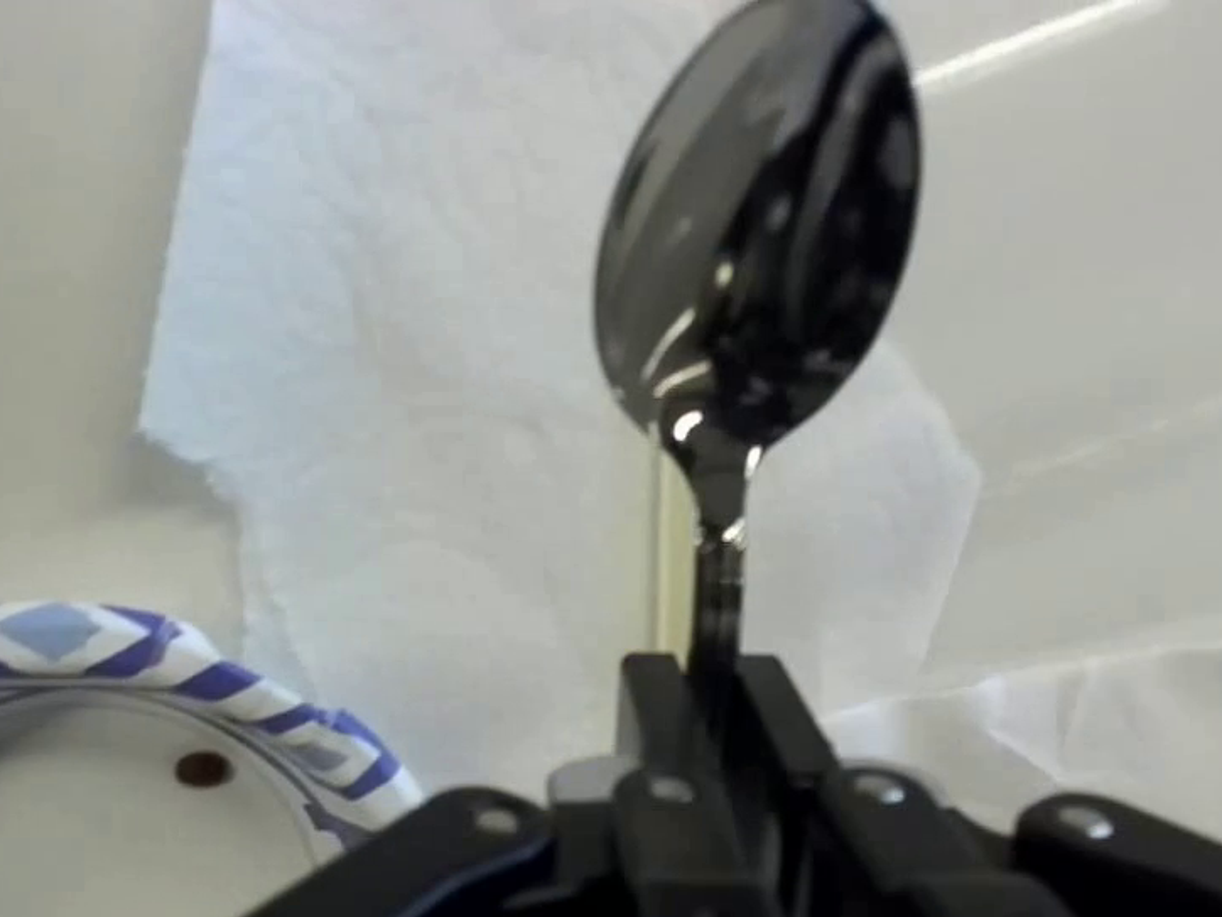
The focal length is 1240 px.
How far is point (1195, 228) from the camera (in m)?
0.26
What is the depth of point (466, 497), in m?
0.26
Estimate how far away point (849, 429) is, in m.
0.26
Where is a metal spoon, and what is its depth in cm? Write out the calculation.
Location: (758, 225)
Edge pixels: (596, 277), (843, 381)
Size in pixels = √((843 − 596)² + (381 − 277)²) = 268 px
True size ≈ 3.4 cm
Depth = focal length × true size / size in pixels = 1240 × 3.4 / 268 = 15.7 cm
